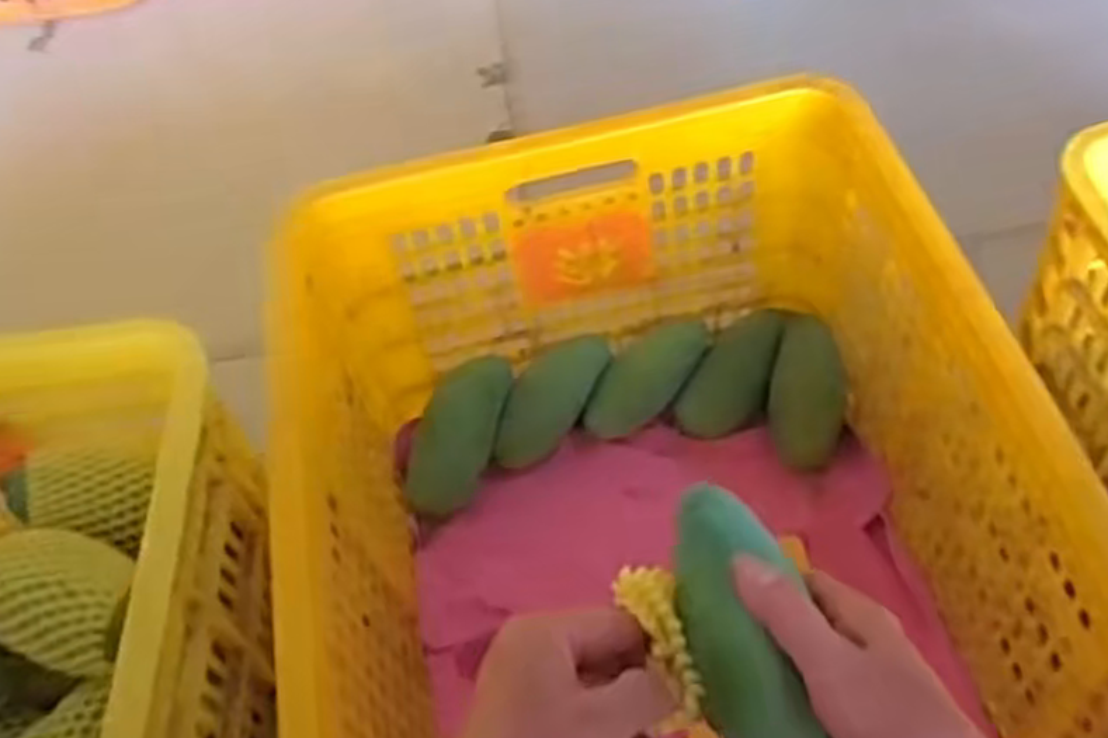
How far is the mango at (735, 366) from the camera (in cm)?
92.0
